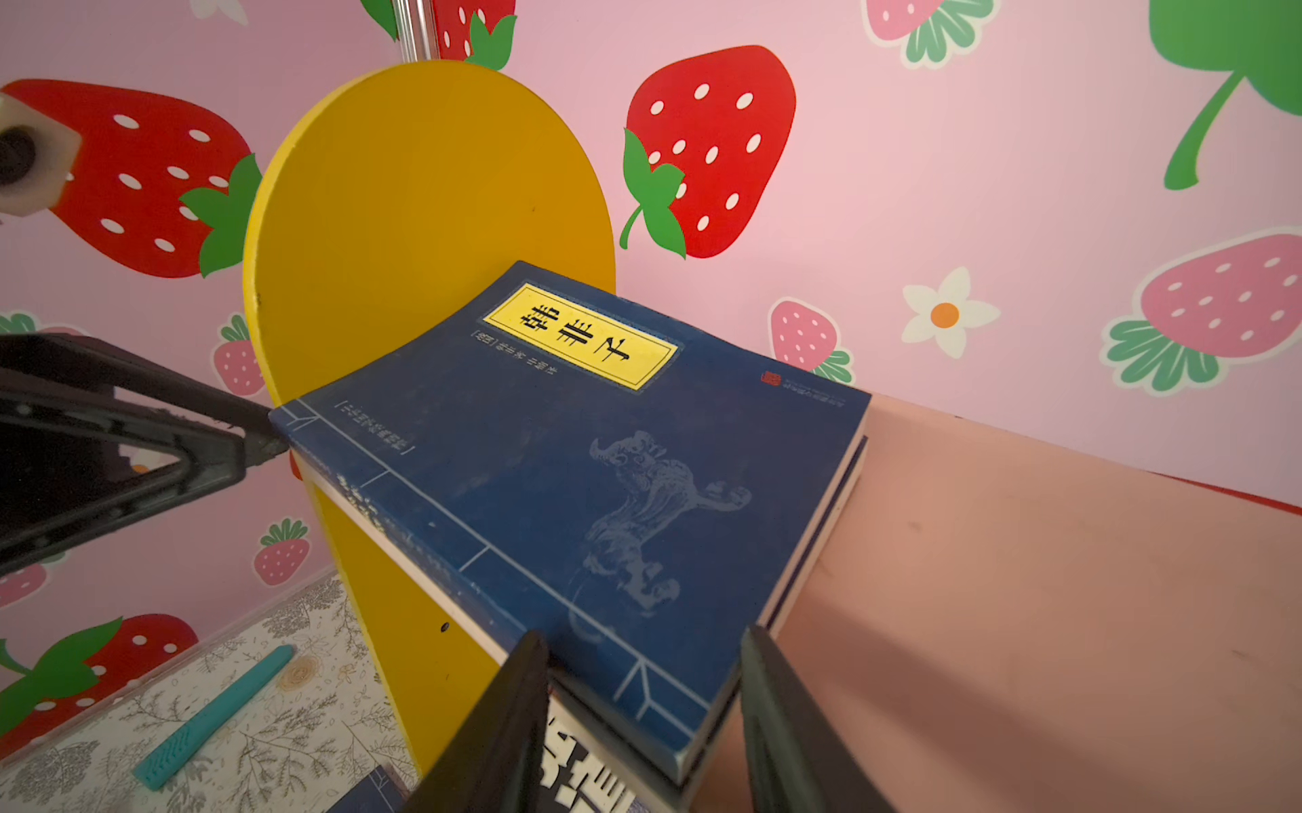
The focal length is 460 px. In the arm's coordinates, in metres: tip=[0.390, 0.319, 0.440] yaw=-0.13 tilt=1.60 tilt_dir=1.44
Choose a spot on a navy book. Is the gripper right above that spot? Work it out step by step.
Navy book: at (578, 480)
Where the gripper would land: (638, 663)
Offset right in the picture ≈ -0.019 m
Offset up in the picture ≈ 0.049 m
Picture right, in the arm's axes = (cos(yaw), sin(yaw)) = (cos(-0.13), sin(-0.13)) = (0.992, -0.130)
Picture up, in the arm's axes = (-sin(yaw), cos(yaw)) = (0.130, 0.992)
Move = offset right × picture right + offset up × picture up = -0.019 × (0.992, -0.130) + 0.049 × (0.130, 0.992) = (-0.012, 0.051) m
Goal = tip + move = (0.390, 0.319) + (-0.012, 0.051) = (0.378, 0.370) m
Distance to move = √((-0.012)² + 0.051²) = 0.052 m
Lined up (within 0.02 m)? 0.052 ≥ 0.02, so no
